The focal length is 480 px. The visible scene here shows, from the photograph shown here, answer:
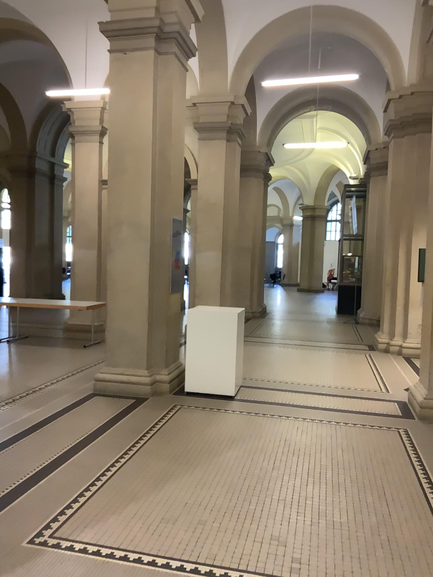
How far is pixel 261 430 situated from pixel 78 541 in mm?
2170

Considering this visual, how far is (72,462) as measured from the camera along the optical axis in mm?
3652

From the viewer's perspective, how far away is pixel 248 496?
322 cm

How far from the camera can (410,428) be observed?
182 inches

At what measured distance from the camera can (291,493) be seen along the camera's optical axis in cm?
327

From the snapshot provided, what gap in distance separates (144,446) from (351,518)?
5.82ft

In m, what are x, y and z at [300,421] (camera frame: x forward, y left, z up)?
(4.76, -0.83, -1.37)

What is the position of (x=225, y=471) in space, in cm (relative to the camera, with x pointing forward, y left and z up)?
(360, -7, -141)

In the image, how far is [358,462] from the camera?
12.5 ft

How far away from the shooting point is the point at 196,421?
469 cm

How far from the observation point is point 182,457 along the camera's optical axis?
3828 mm

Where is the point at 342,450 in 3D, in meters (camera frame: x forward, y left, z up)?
(4.05, -1.06, -1.41)

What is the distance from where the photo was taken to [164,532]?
2.77m

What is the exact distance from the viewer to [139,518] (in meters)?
2.91
